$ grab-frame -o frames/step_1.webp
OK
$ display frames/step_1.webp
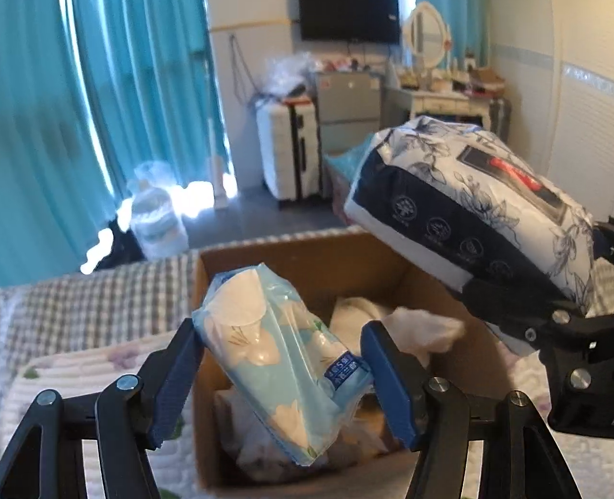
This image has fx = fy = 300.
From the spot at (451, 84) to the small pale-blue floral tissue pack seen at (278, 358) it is 224.4 cm.
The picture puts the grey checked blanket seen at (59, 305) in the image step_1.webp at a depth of 31.3 cm.
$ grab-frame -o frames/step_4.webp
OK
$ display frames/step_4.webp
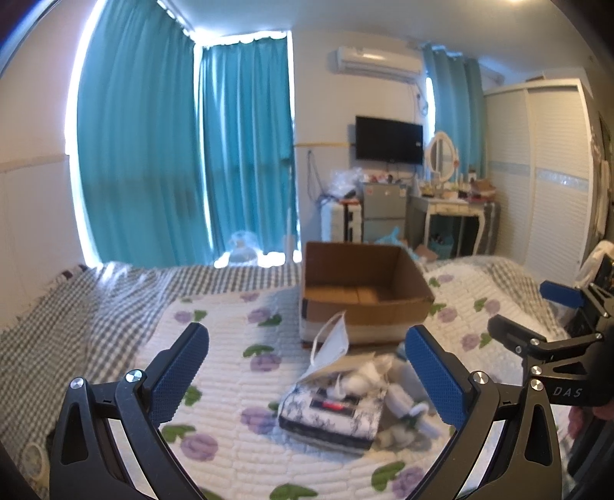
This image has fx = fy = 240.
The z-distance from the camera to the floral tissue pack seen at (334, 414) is 21.9 cm.
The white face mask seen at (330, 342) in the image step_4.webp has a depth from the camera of 28.7 cm.
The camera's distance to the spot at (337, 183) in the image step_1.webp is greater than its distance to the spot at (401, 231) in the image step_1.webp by 142.5 cm.
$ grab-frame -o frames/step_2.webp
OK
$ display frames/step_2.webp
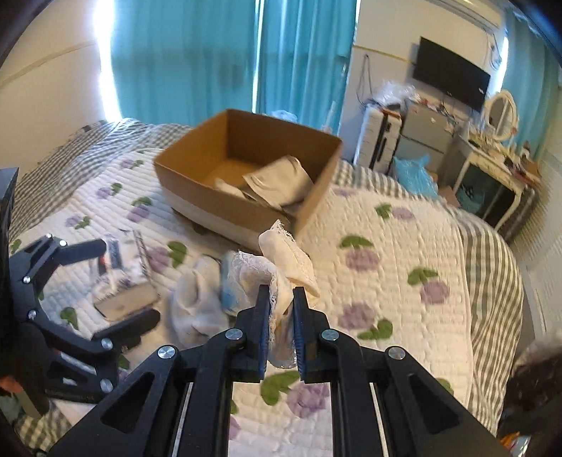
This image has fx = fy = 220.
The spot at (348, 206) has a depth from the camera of 36.7 cm.
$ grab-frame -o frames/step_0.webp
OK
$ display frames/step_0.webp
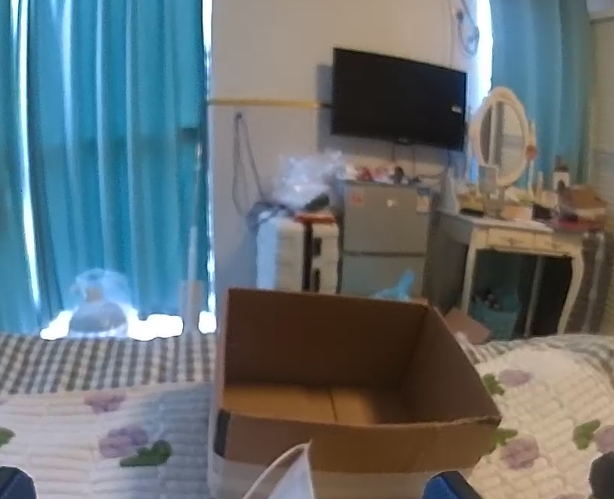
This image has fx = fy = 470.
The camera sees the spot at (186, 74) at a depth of 212.2 cm.
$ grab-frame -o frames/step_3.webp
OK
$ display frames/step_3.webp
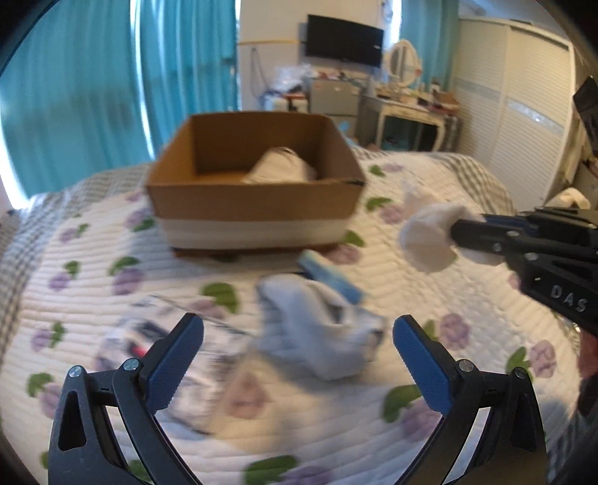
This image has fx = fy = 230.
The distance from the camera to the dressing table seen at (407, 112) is 153.1 cm.
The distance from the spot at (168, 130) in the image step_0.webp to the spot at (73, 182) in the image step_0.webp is 52.6 cm.
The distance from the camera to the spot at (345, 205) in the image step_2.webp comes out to 36.9 cm.
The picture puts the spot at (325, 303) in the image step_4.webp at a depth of 33.1 cm.
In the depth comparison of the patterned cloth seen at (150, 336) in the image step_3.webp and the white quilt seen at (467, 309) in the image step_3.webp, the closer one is the patterned cloth.
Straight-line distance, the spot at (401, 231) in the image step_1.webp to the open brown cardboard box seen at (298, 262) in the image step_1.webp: 15.6 cm.
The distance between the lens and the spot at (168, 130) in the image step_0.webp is 214.3 cm.
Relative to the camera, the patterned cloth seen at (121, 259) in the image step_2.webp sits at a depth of 21.2 cm.
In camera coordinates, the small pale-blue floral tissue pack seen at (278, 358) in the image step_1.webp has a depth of 8.9 cm.
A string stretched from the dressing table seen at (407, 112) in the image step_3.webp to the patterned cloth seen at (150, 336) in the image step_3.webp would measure 213.5 cm.
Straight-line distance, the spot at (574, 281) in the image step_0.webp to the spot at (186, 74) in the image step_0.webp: 217.9 cm.
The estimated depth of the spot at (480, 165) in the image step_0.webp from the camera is 229.9 cm.
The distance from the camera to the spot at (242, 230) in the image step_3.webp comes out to 22.8 cm.
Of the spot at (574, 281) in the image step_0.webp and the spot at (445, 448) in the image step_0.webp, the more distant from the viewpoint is the spot at (574, 281) in the image step_0.webp.
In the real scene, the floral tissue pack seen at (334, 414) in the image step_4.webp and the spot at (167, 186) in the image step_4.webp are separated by 173.7 cm, point to point.
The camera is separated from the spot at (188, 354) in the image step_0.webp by 53.1 cm.
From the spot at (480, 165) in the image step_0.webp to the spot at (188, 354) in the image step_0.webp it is 213.7 cm.
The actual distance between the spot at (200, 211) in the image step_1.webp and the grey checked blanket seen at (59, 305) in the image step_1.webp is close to 164.7 cm.
